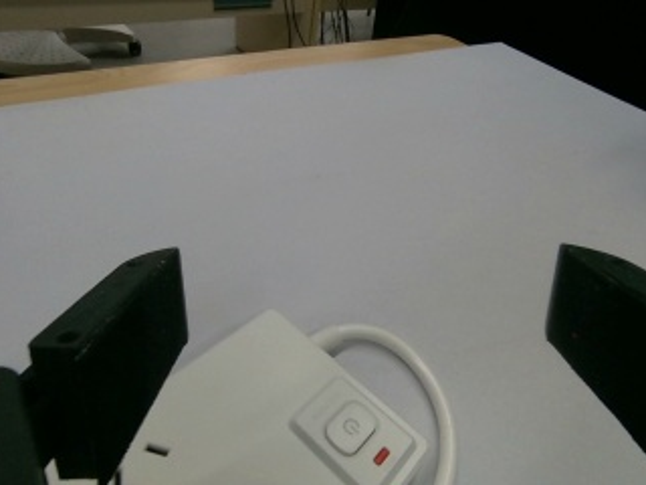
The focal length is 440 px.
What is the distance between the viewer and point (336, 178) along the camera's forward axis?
0.316 m

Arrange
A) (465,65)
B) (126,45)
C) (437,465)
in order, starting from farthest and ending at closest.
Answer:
(126,45) → (465,65) → (437,465)

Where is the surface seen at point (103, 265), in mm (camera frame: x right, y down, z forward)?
(-116, 12, 230)

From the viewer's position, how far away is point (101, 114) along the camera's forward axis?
0.341 metres

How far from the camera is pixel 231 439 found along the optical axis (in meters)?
0.147

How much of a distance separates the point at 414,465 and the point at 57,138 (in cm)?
31.1

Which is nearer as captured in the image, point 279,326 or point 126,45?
point 279,326

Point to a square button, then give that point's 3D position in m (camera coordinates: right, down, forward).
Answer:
(350,427), at (0.010, 0.065, 0.154)

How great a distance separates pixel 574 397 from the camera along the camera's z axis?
0.682ft

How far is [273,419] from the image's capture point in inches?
6.10

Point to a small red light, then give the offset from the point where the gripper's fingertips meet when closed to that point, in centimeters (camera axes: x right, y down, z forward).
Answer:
[380, 457], offset (1.1, 6.6, 3.5)

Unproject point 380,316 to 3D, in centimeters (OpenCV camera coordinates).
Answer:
(3.0, 3.8, 22.9)

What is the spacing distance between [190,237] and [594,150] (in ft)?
1.212

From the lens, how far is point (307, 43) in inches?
60.74

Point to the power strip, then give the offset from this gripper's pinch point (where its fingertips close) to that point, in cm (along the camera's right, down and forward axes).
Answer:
[275,415], offset (-2.6, 5.4, 4.2)

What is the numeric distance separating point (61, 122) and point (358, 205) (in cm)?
23.2

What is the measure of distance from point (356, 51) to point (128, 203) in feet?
1.270

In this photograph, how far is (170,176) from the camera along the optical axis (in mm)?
293

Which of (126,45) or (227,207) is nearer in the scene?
(227,207)

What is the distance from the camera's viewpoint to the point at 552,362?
8.71 inches
